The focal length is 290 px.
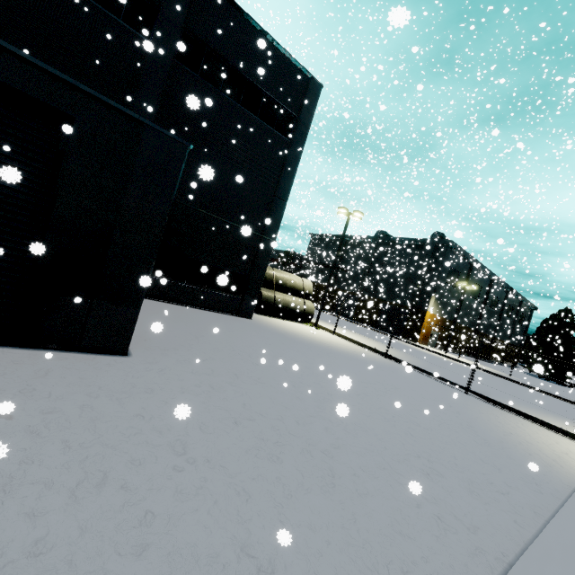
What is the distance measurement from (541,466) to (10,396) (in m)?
11.8

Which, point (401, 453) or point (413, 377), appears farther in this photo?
point (413, 377)

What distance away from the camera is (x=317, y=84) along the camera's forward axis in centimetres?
1752

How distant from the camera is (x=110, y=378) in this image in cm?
536

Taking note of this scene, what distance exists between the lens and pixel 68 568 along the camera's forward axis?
2252 mm

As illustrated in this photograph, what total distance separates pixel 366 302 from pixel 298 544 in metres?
49.2

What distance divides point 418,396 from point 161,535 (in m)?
10.8

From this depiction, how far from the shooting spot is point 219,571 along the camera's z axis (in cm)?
256

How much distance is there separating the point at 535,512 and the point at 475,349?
6091 cm

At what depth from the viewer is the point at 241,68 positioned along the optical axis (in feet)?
49.1

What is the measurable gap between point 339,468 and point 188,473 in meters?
2.46

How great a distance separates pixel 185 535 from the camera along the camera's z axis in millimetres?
2805

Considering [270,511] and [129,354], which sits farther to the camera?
[129,354]

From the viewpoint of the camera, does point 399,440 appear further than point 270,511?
Yes

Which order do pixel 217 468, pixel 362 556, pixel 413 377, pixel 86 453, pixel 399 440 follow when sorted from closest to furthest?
pixel 362 556, pixel 86 453, pixel 217 468, pixel 399 440, pixel 413 377

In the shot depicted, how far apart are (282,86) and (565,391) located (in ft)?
171

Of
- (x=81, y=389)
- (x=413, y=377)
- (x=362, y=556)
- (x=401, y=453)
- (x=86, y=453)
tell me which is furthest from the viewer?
(x=413, y=377)

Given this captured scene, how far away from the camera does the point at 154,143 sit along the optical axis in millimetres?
6203

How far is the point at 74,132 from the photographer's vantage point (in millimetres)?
5570

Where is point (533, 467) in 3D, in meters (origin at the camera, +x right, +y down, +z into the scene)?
(5.32, 3.90, 6.22)

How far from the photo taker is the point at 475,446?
7676 millimetres

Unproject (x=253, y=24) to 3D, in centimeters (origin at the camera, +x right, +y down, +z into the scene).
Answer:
(-174, -1358, 1486)

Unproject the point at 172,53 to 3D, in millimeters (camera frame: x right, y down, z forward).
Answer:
(-5145, -10513, 12914)
